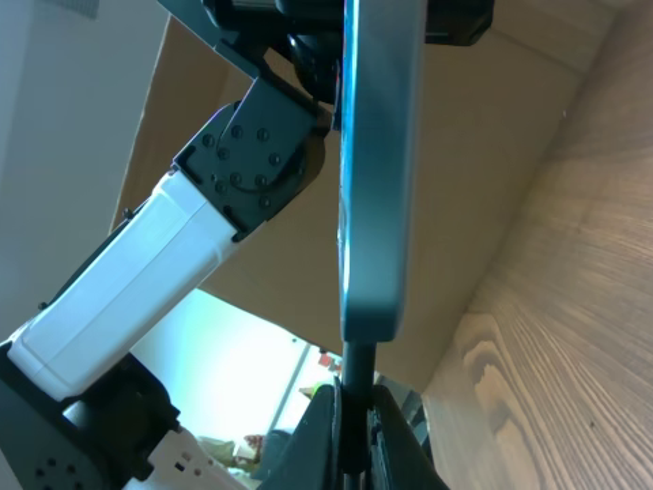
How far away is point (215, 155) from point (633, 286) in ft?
1.30

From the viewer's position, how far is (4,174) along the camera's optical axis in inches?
101.21

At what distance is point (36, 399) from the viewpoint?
29.4cm

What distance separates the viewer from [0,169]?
256.5 cm

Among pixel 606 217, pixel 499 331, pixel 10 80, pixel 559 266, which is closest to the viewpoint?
pixel 606 217

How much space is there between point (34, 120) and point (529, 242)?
107.00 inches

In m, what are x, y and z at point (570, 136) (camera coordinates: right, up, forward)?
(0.401, 0.177, 0.693)

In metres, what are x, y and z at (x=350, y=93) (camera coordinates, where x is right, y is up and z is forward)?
(0.003, 0.016, 0.047)

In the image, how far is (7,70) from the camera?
7.896 feet

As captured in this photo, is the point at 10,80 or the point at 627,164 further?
the point at 10,80

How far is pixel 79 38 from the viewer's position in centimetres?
239.2

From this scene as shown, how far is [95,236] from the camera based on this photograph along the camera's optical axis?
2.61m

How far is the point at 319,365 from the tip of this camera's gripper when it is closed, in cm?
260.2

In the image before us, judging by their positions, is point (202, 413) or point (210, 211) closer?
point (210, 211)

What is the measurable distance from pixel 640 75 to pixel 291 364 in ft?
7.99

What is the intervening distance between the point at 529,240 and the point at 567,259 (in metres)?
0.14

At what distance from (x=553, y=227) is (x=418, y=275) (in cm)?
28.0

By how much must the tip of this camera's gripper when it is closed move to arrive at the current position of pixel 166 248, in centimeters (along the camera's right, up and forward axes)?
(-9.9, 3.3, 16.9)

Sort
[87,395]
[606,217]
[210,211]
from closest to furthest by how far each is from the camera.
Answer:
[210,211] < [87,395] < [606,217]

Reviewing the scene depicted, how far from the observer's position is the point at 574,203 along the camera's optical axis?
1.911ft

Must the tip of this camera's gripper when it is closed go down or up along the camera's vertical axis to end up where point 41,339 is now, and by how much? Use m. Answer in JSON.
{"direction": "down", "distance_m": 0.026}

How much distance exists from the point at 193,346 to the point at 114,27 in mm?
1828

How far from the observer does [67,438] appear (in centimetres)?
29.3

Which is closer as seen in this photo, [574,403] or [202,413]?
[574,403]

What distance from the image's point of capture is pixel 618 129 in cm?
54.7

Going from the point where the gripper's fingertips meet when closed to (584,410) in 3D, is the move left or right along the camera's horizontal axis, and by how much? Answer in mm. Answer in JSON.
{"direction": "right", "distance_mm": 237}

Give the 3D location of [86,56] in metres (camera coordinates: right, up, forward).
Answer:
(-1.267, 0.999, 2.408)
